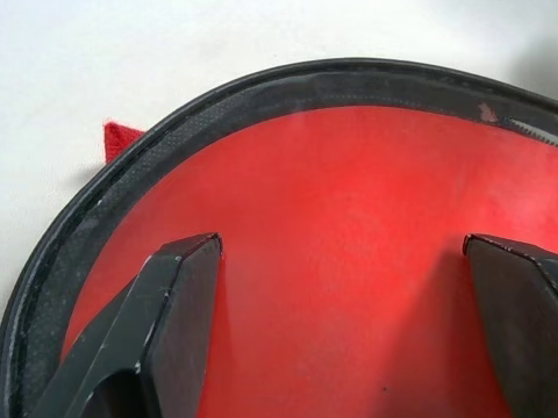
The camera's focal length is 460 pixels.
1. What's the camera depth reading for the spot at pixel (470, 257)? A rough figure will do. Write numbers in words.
one hundred five millimetres
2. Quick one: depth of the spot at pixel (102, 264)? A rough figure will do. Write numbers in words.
one hundred millimetres
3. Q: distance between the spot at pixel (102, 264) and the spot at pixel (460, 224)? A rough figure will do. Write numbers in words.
eighty-four millimetres
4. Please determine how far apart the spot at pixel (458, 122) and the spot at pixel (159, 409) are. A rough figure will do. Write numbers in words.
one hundred ten millimetres
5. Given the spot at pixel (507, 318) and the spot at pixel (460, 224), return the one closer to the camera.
the spot at pixel (507, 318)
